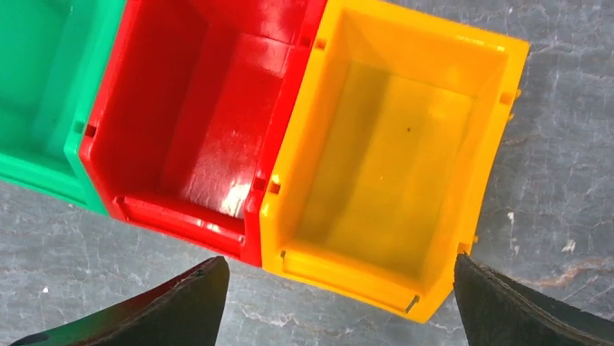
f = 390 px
gripper axis vs the orange bin located at <369, 211>: inside 40 mm?
=> No
Which of these is nearer to the robot's fingertips: the green tray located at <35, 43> or the red bin located at <196, 99>? Use a full sentence.
=> Given the green tray and the red bin located at <196, 99>, the closer one to the gripper is the red bin.
Give me the range from the camera to the orange bin located at <369, 211>. Use a full sentence.
=> In this image, the depth of the orange bin located at <369, 211> is roughly 301 mm.
